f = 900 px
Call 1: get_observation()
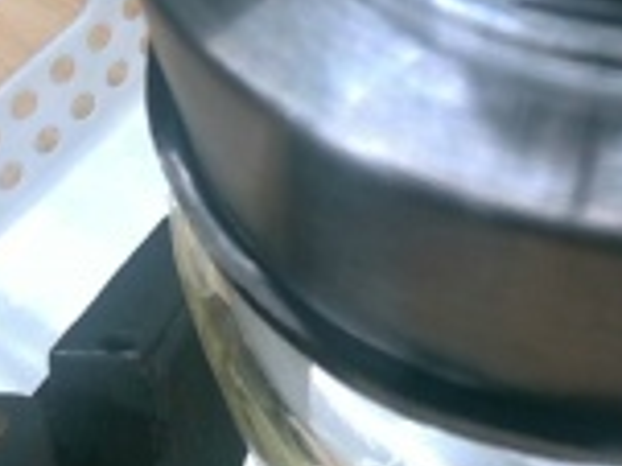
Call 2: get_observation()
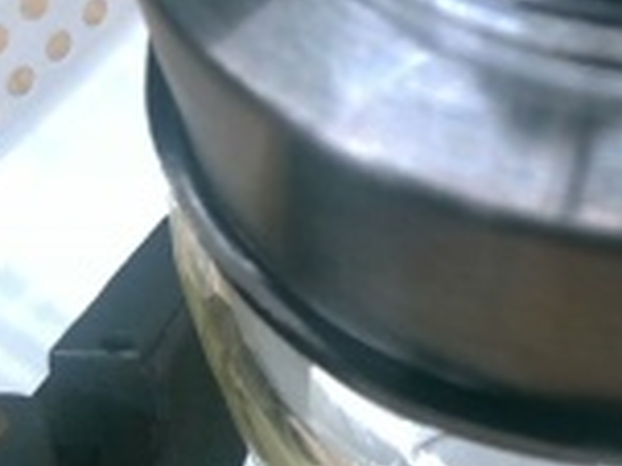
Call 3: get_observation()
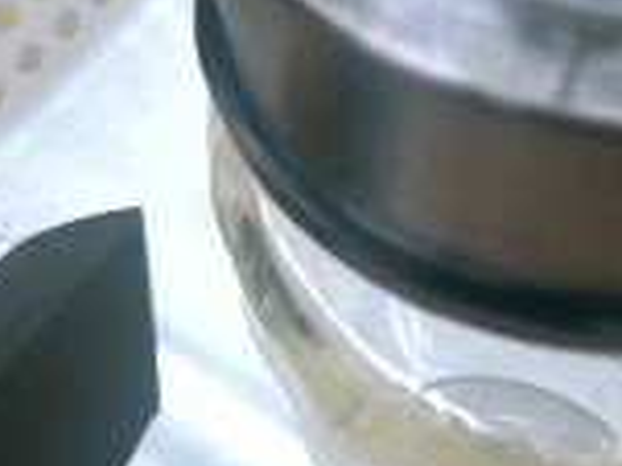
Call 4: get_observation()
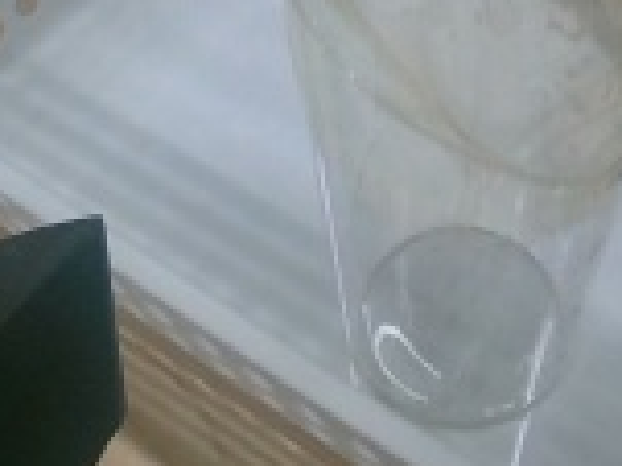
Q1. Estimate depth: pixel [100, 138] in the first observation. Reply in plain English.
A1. In camera coordinates, pixel [100, 138] in the first observation has a depth of 27.3 cm.

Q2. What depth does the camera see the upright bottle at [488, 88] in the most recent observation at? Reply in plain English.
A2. The camera sees the upright bottle at [488, 88] in the most recent observation at a depth of 10.8 cm.

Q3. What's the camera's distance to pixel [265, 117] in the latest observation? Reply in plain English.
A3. Pixel [265, 117] in the latest observation lies at roughly 26.8 cm from the camera.

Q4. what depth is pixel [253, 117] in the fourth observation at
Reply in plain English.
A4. The distance from the camera to pixel [253, 117] in the fourth observation is 26.8 cm.

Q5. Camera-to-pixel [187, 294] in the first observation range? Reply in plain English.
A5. Pixel [187, 294] in the first observation has a depth from the camera of 8.1 cm.

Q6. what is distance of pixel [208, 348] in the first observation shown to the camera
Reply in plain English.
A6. The camera is separated from pixel [208, 348] in the first observation shown by 8.0 cm.

